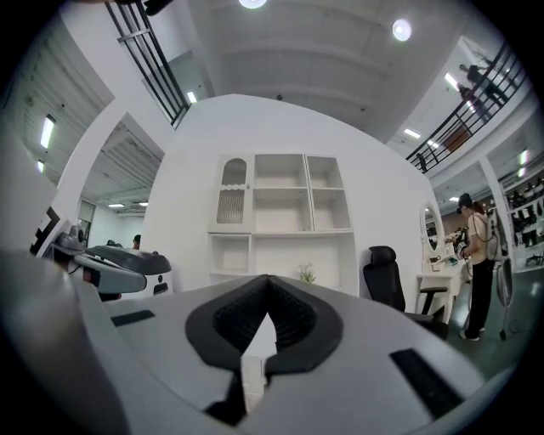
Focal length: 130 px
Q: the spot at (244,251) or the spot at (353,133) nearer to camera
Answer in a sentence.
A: It looks like the spot at (244,251) is nearer.
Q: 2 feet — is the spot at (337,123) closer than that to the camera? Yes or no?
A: no
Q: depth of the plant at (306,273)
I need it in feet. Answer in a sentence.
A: The depth is 2.7 feet.
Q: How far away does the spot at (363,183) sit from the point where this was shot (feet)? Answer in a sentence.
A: The spot at (363,183) sits about 3.8 feet away.
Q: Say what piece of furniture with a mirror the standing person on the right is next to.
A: The person is next to a white vanity table with a mirror.
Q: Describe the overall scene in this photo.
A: A fisheye view shows a bright indoor space with white walls, a high ceiling and upper-level railings. A white shelving cabinet stands in the middle, with seating and a white dressing table off to the right, where a person is standing. Parts of a gripper fill the bottom of the view.
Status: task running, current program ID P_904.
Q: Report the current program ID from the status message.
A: The current program ID is P_904.
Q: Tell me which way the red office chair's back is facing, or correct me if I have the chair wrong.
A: The office chair is black, not red.
